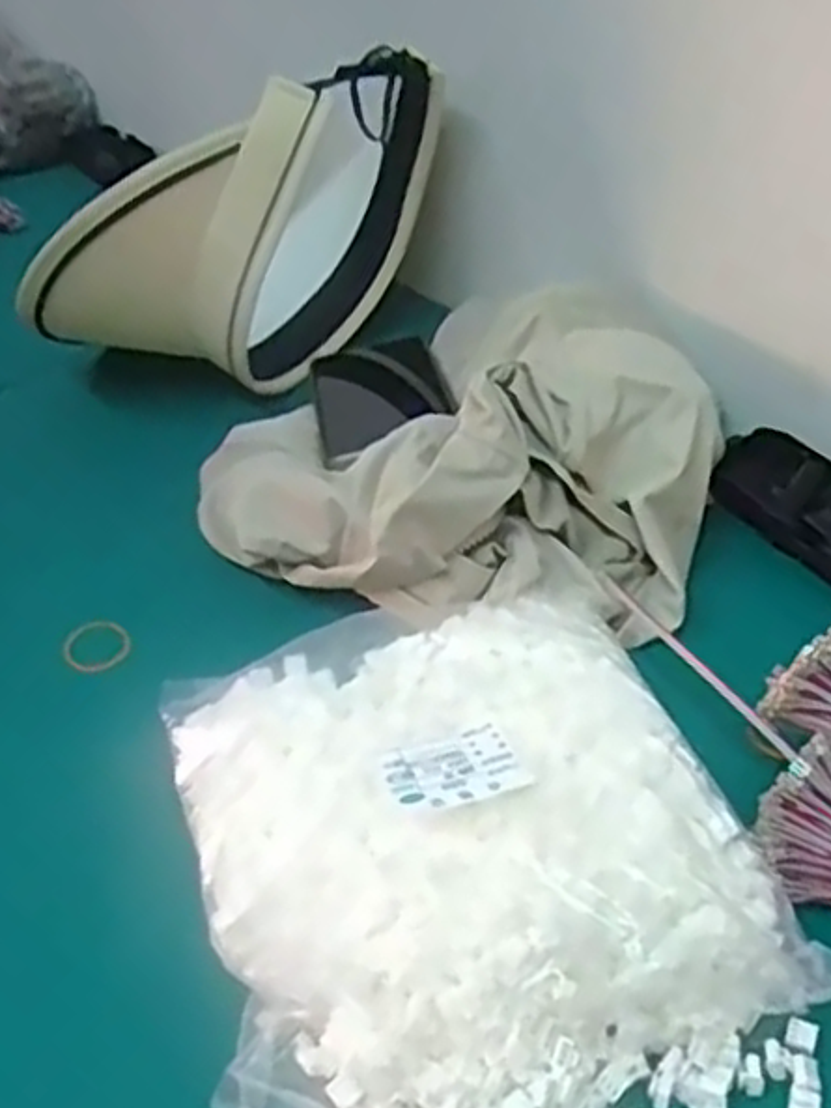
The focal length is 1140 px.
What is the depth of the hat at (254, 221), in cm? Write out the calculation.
Edges: (46, 338), (431, 67)
True size ≈ 28.0 cm
Apparent size = √((431 − 46)² + (338 − 67)²) = 471 px
Depth = focal length × true size / apparent size = 1140 × 28.0 / 471 = 67.8 cm
